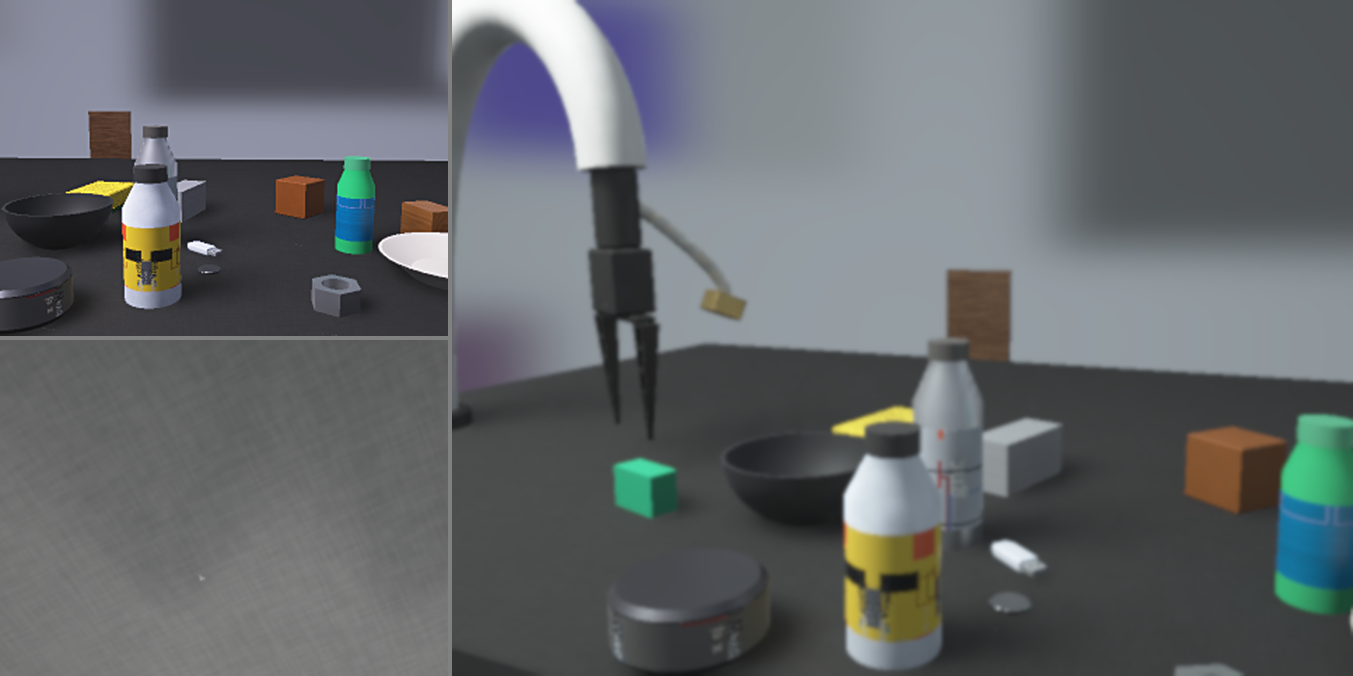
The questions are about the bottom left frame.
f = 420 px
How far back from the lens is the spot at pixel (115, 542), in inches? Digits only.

6.1

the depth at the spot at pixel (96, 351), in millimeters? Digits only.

135

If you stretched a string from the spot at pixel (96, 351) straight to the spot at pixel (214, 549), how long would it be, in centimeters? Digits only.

7.3

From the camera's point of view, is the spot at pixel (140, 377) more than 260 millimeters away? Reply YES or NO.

NO

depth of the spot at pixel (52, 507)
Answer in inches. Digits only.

6.1

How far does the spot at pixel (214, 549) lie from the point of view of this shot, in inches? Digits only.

6.0

